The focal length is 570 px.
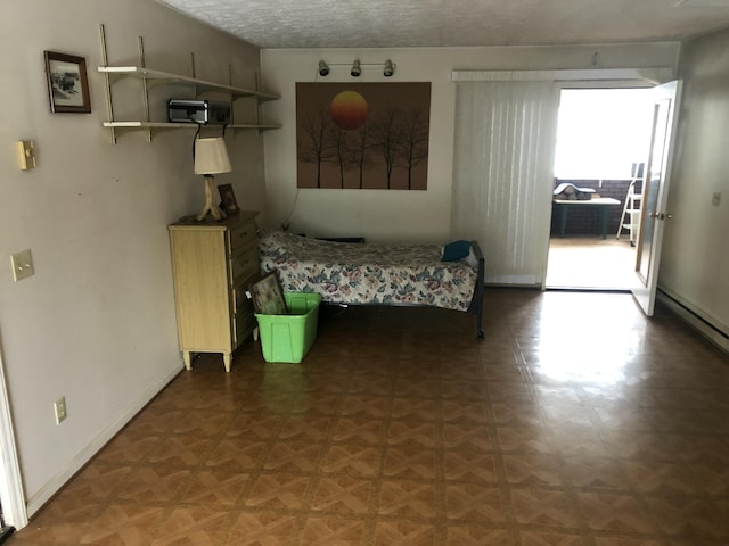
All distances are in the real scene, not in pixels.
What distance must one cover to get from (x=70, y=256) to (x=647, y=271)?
4.65 meters

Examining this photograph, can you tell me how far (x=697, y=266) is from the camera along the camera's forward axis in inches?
190

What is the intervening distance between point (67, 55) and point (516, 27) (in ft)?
10.7

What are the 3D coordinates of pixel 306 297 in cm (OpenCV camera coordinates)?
(-45, 19, 440)

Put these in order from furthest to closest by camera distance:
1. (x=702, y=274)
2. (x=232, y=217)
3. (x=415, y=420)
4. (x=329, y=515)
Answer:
(x=702, y=274)
(x=232, y=217)
(x=415, y=420)
(x=329, y=515)

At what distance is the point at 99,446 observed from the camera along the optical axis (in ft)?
9.62

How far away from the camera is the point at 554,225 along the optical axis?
8828 mm

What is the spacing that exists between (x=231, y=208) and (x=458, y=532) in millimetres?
2837

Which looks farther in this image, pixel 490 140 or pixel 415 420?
pixel 490 140

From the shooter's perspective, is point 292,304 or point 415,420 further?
point 292,304

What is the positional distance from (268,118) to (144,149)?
8.74 feet

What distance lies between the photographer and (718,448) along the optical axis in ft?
9.68

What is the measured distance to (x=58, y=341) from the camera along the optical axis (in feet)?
8.50

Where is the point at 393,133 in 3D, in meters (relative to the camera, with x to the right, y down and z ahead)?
(0.29, -1.41, 5.72)

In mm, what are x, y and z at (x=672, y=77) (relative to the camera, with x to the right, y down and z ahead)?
(2870, -1820, 5293)

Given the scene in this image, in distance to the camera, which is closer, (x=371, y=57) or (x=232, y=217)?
(x=232, y=217)

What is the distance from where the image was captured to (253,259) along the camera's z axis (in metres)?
4.20

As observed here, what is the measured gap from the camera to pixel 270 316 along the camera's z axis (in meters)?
3.93

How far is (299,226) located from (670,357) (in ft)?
12.1

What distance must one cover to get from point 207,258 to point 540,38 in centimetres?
343

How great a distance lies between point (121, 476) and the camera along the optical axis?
8.93 ft

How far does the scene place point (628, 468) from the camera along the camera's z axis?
9.09 feet

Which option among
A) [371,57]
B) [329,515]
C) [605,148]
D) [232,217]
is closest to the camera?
[329,515]
